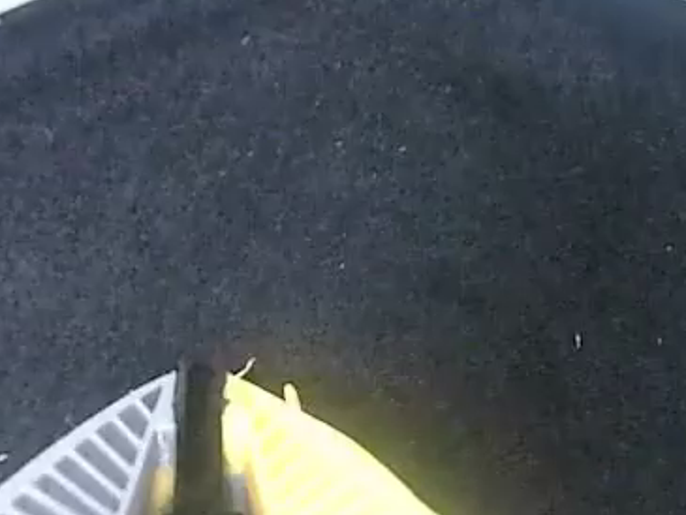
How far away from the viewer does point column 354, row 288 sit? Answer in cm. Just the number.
12.8
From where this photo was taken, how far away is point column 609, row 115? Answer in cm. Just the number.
13.8
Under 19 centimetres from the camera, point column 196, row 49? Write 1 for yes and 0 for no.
1
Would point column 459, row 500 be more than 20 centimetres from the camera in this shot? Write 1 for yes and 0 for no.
0
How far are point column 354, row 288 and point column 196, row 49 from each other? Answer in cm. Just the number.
4.2
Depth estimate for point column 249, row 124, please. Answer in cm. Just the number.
12.4
